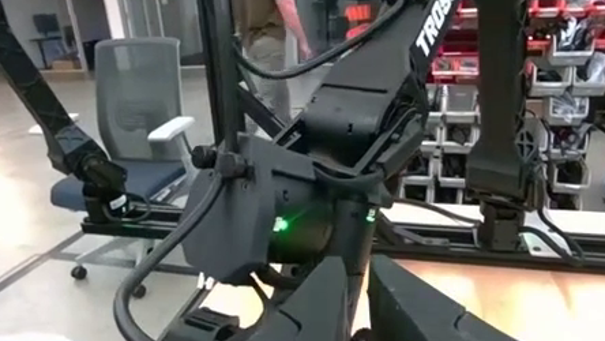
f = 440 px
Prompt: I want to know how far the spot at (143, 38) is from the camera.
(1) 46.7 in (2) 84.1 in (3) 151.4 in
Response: 2

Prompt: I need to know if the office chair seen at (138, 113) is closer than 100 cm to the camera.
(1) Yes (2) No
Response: 2

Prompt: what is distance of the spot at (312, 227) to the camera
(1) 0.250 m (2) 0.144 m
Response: 1

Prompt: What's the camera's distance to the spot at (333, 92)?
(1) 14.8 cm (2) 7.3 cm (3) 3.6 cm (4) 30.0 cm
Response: 4

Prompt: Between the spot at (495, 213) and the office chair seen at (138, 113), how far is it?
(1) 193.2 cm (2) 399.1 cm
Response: 1

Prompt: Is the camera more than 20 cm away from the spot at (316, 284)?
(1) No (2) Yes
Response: 1

